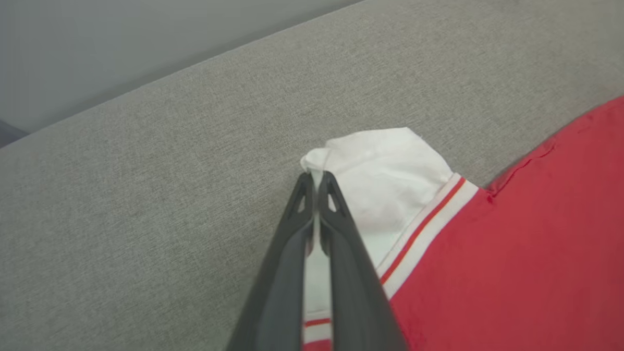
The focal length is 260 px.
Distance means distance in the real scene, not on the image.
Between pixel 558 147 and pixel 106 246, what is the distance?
1.061ft

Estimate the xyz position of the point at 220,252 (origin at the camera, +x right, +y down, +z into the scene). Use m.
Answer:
(-0.056, 0.047, 0.156)

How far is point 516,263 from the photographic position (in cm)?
16.4

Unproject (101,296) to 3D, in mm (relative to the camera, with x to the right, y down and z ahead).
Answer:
(-124, 72, 145)

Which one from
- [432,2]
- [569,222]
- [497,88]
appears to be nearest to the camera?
[569,222]

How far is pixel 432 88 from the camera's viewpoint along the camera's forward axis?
0.656 feet

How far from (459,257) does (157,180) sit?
20.1 cm

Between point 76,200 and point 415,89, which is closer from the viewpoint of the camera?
point 76,200

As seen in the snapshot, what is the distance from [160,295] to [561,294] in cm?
25.0

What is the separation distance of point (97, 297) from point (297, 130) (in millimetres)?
161

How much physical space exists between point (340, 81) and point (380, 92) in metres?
0.032

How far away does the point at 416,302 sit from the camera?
15.3 centimetres

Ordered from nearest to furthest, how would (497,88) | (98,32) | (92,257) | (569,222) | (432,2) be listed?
(92,257)
(569,222)
(497,88)
(432,2)
(98,32)

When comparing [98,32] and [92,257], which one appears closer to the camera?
[92,257]

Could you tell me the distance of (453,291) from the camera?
156mm

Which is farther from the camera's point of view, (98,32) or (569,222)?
(98,32)

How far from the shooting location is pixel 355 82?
19.9cm

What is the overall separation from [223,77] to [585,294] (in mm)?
297

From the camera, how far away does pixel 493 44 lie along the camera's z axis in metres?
0.219

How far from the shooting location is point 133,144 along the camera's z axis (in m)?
0.174

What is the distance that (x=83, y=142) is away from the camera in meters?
0.176

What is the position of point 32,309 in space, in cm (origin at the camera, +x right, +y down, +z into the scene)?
(-16.7, 8.1, 14.1)

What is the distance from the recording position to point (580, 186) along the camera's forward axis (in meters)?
0.183
